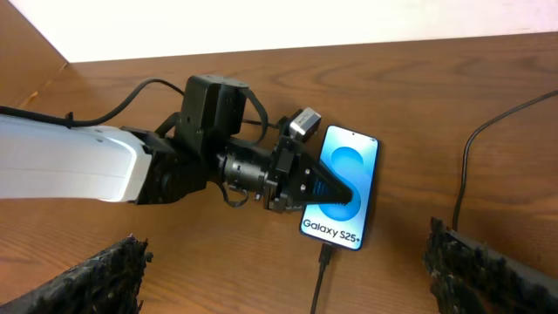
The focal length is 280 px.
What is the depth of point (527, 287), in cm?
6.1
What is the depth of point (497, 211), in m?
0.329
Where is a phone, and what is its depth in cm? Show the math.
Pixel: (332, 221)
Edge pixels: (328, 242), (359, 133)
Size in the image = sqrt((359 - 328)^2 + (242 - 133)^2) = 113 px
Actual size: about 14.6 cm
Distance = focal length * actual size / size in the image = 280 * 14.6 / 113 = 36.2 cm
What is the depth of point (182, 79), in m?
0.647
